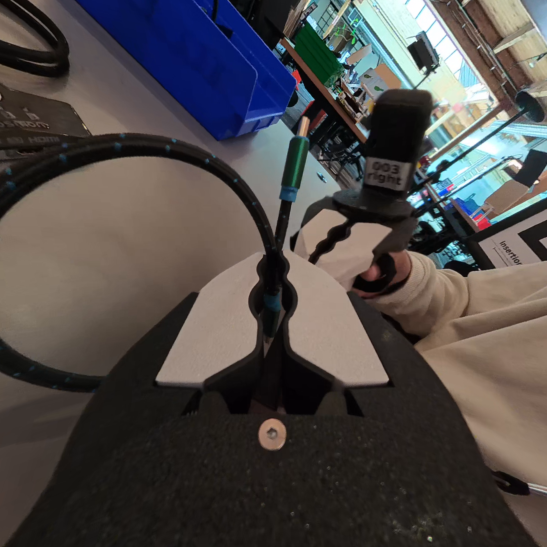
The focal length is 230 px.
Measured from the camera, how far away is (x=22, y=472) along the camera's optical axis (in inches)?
3.90

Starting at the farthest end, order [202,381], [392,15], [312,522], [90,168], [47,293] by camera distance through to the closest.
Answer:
[392,15] > [90,168] > [47,293] > [202,381] > [312,522]

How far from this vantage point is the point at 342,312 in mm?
85

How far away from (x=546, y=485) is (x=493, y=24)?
314.08 inches

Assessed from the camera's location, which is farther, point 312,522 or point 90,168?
point 90,168

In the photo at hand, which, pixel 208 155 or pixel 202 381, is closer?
pixel 202 381

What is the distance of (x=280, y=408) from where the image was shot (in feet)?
0.613

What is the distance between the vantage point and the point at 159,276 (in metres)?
0.181

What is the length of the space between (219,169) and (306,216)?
0.123 m

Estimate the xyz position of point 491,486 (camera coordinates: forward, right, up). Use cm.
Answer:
(4.5, 4.2, -4.1)

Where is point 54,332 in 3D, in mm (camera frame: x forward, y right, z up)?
(127, -117, -32)

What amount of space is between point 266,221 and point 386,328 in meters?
0.073

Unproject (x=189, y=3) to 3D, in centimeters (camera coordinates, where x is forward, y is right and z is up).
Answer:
(24.8, -8.8, 28.6)

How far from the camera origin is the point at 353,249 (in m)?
0.166

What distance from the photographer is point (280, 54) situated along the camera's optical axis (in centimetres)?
385.6

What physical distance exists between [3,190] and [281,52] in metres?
5.250

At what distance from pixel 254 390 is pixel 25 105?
0.255m

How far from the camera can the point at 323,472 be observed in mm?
44

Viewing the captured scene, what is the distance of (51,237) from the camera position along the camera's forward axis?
0.148 metres

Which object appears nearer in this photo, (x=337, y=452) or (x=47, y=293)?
(x=337, y=452)

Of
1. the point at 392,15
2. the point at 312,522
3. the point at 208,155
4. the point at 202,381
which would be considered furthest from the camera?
the point at 392,15

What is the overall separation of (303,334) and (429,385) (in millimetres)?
36

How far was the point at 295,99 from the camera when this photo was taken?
200.9 centimetres
